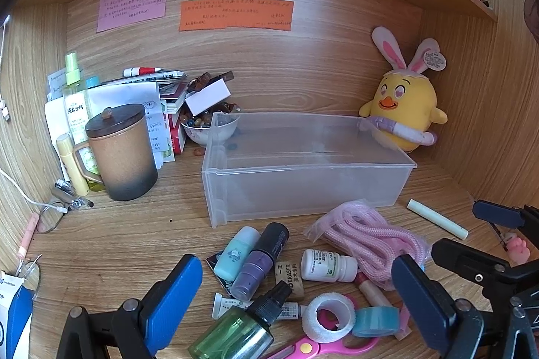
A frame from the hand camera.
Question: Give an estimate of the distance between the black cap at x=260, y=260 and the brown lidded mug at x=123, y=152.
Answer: roughly 210 millimeters

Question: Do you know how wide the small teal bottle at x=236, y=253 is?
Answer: roughly 22 millimeters

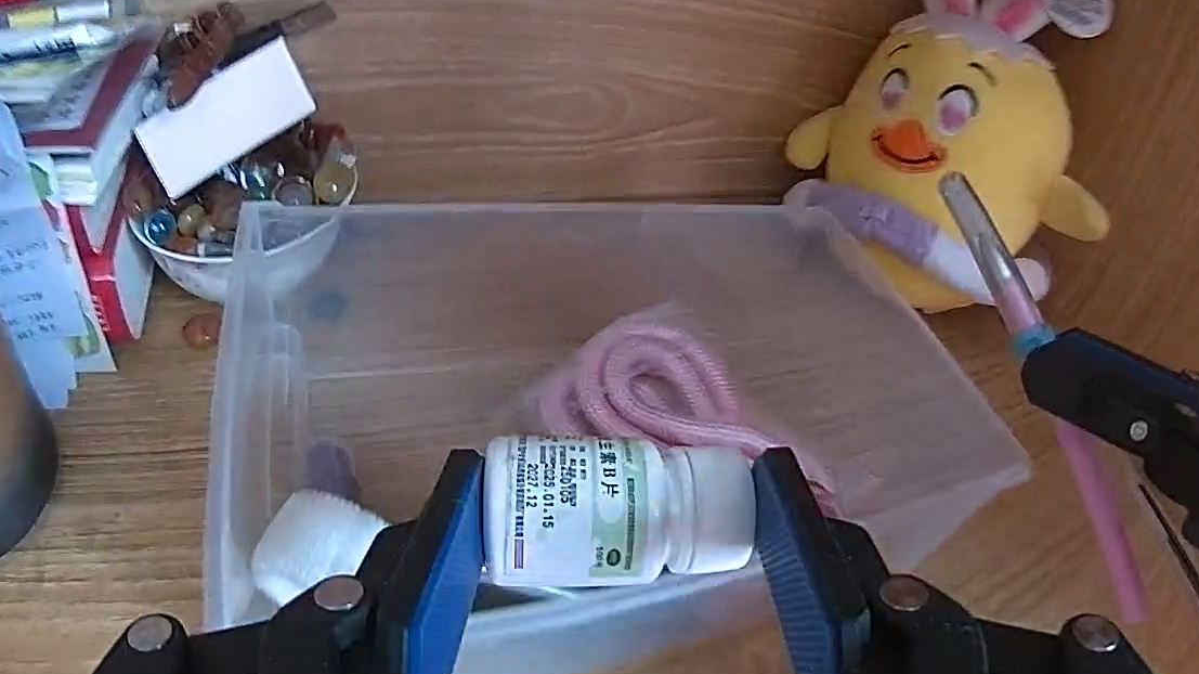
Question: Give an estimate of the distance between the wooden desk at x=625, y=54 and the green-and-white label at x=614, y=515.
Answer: roughly 301 millimeters

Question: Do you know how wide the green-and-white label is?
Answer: roughly 24 millimeters

